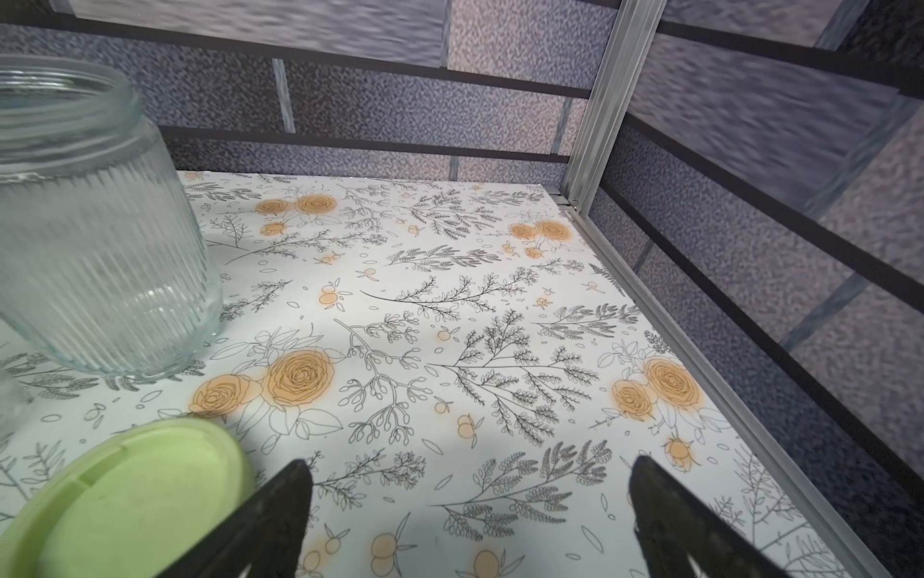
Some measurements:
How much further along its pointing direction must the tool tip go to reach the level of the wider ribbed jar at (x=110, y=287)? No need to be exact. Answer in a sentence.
Ignoring sideways offset, the wider ribbed jar at (x=110, y=287) is ahead of the fingertips along the approach axis by 0.06 m.

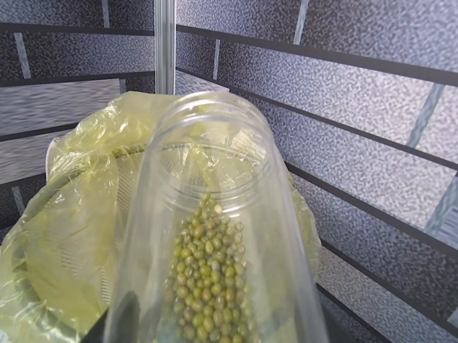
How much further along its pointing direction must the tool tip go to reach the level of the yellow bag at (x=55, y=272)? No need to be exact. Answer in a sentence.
Ignoring sideways offset, the yellow bag at (x=55, y=272) is ahead of the fingertips along the approach axis by 0.06 m.

